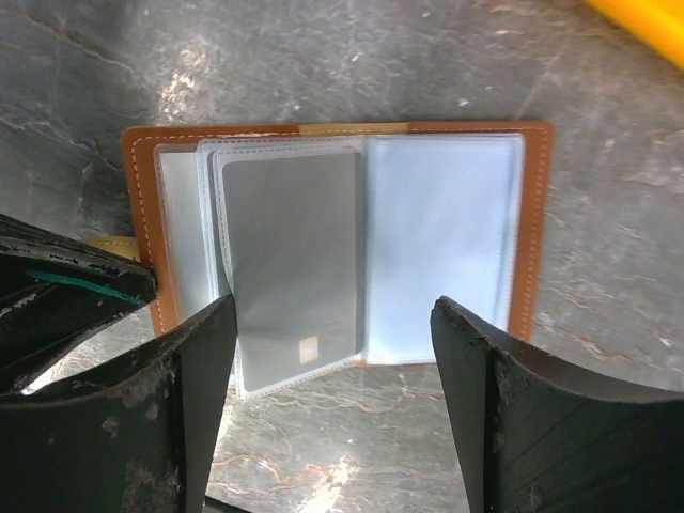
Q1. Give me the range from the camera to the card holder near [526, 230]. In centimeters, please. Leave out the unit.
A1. 17.5

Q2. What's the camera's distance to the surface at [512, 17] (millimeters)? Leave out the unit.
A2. 152

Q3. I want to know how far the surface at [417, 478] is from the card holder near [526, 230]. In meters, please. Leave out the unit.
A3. 0.140

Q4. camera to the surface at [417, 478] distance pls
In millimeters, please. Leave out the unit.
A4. 219

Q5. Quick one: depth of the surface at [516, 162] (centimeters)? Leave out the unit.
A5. 16.3

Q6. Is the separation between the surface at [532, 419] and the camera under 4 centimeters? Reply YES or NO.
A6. NO.

